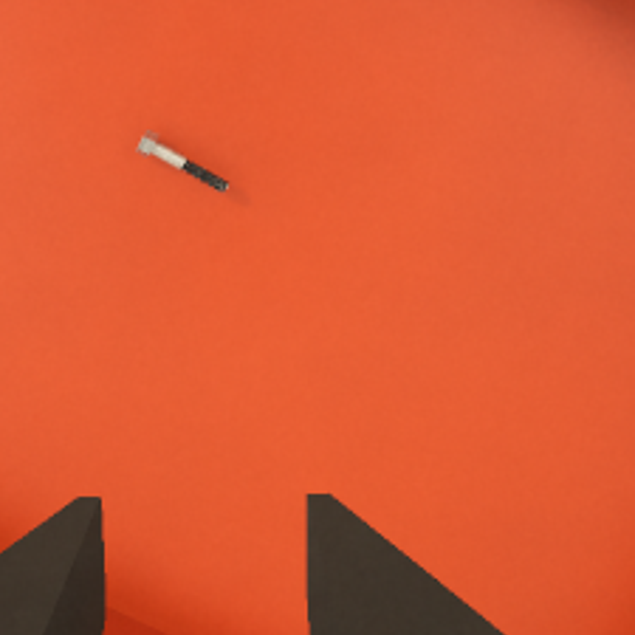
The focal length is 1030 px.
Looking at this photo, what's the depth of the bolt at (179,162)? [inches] 8.0
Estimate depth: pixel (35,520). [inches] 9.2
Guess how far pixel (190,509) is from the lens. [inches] 9.2
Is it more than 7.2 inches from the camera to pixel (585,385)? Yes
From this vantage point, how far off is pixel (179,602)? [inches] 9.5
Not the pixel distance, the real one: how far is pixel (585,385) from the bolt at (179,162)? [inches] 3.9
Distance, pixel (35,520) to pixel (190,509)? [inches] 1.4
